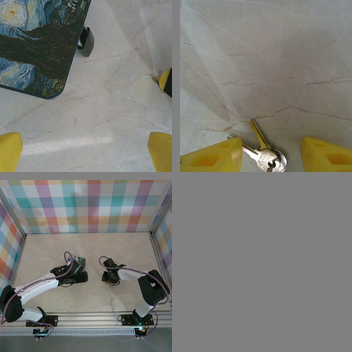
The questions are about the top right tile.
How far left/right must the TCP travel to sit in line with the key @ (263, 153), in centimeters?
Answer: 0.5 cm left
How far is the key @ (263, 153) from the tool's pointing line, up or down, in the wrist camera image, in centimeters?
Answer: 0.8 cm down
